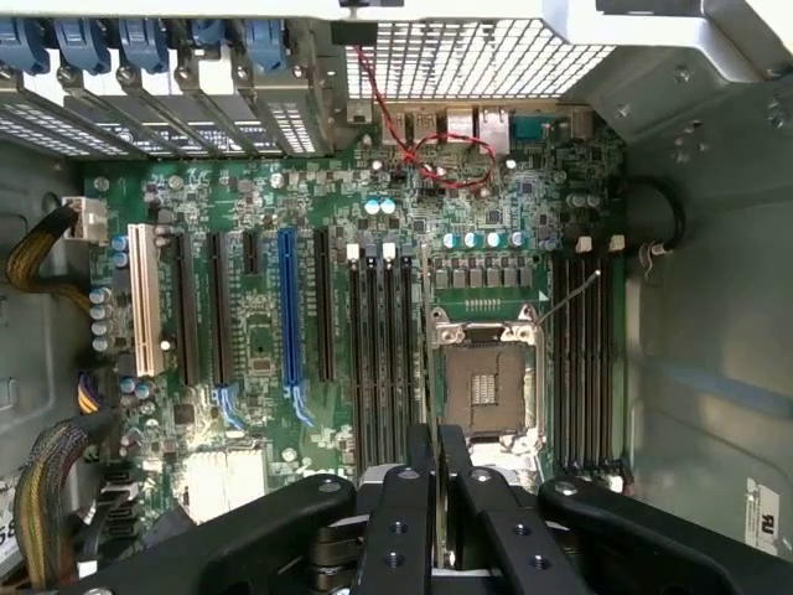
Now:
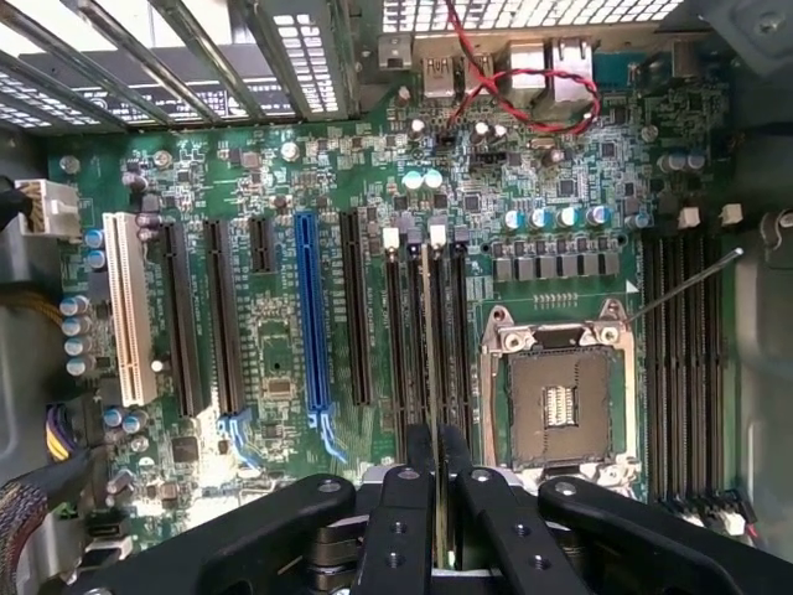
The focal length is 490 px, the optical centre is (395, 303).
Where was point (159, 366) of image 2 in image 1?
[167, 345]
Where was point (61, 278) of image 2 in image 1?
[90, 273]
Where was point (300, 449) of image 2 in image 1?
[276, 416]
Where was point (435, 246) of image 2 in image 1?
[387, 259]
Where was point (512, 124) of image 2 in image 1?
[452, 165]
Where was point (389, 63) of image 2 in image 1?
[355, 119]
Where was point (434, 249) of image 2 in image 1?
[387, 261]
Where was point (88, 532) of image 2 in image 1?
[104, 476]
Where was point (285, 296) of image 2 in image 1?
[269, 294]
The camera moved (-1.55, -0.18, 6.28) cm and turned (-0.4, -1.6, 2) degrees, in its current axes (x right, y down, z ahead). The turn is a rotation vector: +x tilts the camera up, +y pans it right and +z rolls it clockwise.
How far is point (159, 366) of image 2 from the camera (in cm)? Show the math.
Match in image 1: (167, 345)
Lens distortion: small
Without the rotation = (167, 345) rotated by (0.4, 1.6, -2) degrees = (185, 349)
Disparity in x = 185 - 159 = 26 px
Pixels from centre = 185 - 395 = -210 px
Depth = (focal length * move right - pixels from centre * move ahead) / disparity = (490 * (-1.55) - (-210) * 6.28) / 26 = (-759.5 - (-1318.8)) / 26 = 559.3 / 26 = 21.5 cm
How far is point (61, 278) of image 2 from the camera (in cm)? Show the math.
Match in image 1: (90, 273)
Lens distortion: small
Without the rotation = (90, 273) rotated by (0.4, 1.6, -2) degrees = (108, 280)
Disparity in x = 108 - 61 = 47 px
Pixels from centre = 108 - 395 = -287 px
Depth = (focal length * move right - pixels from centre * move ahead) / disparity = (490 * (-1.55) - (-287) * 6.28) / 47 = (-759.5 - (-1802.36)) / 47 = 1042.86 / 47 = 22.2 cm
